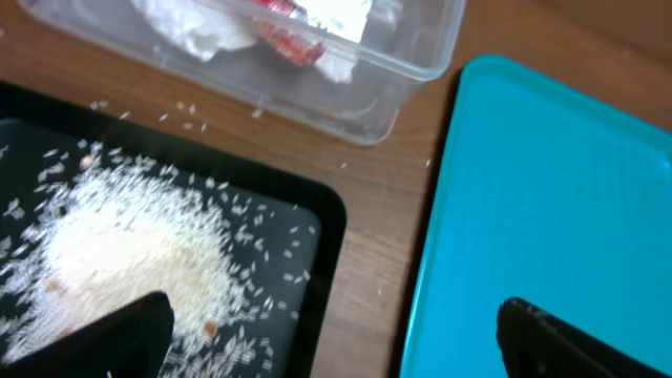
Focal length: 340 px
[request] Is the black tray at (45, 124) positioned less than 130 millimeters from the arm's fingertips? Answer yes or no.
[reply] No.
[request] In a straight line, how far is the red wrapper from the fingertips (mm)? No need to be exact. Just the number.
[reply] 179
